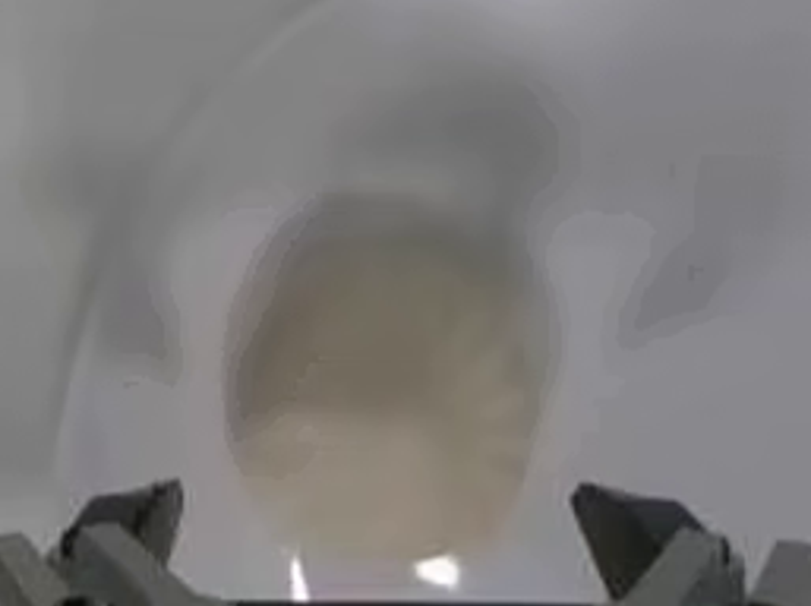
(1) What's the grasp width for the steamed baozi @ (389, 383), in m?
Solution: ~0.082 metres
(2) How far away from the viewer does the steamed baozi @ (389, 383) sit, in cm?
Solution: ~27.9 centimetres
